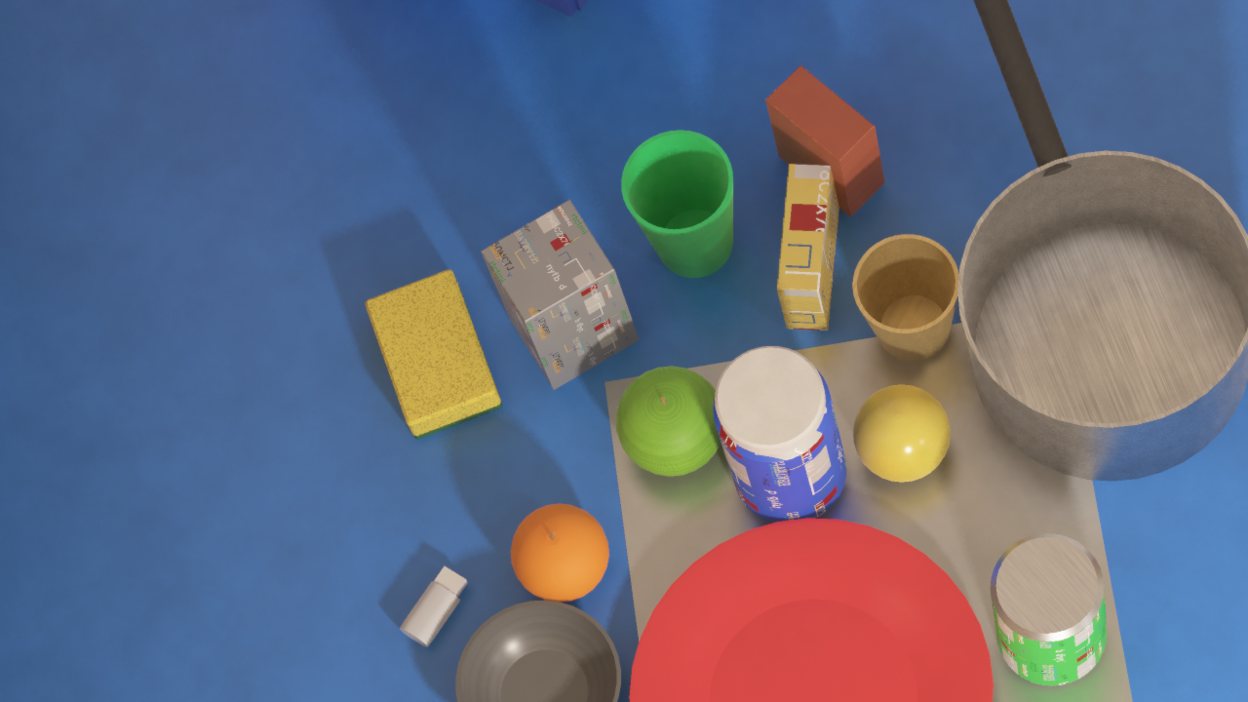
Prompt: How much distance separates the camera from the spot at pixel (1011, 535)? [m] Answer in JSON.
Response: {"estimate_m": 2.66}

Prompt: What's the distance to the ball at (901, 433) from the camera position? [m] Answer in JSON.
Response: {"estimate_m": 2.63}

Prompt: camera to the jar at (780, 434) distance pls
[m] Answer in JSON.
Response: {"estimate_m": 2.54}

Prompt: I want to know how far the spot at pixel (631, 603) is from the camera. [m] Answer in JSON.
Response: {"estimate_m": 2.68}

